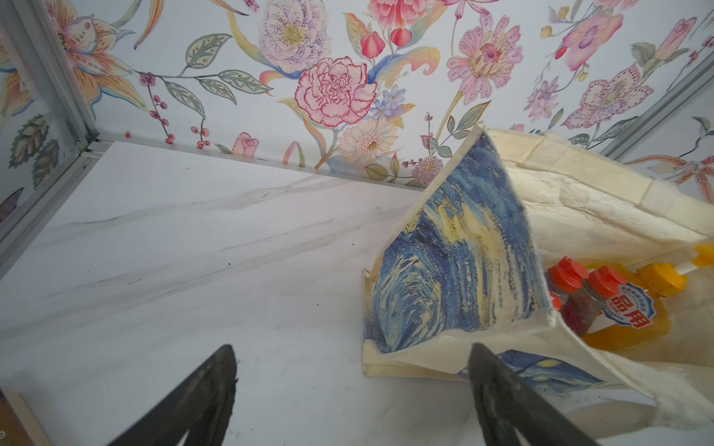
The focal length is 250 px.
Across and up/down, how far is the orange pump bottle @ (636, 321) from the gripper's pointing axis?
336mm to the right; 149mm down

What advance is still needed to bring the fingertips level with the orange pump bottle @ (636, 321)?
around 150mm

